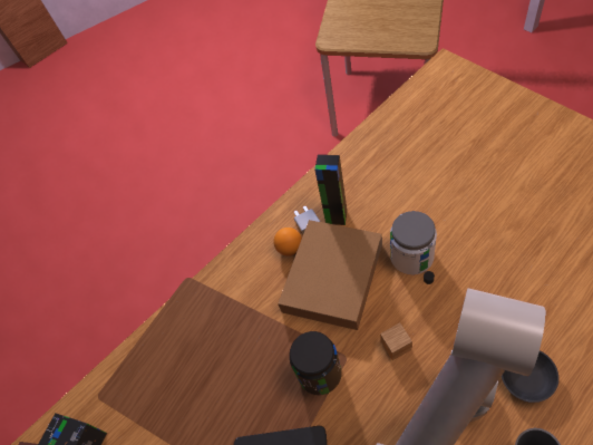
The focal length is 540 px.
What's the as-the-crow-flies distance from the spot at (381, 258) to the bowl located at (535, 383)? In cm, please.
=> 36.9
Tell me by how much the spot at (352, 187) is farther from the camera than the bowl located at (535, 383). In cm, please.
=> 29.9
How far is the spot at (381, 258) from me, looking through this camera? In cm, please.
=> 108.4
i need the depth for the spot at (148, 374)
In cm, please.
=> 102.8
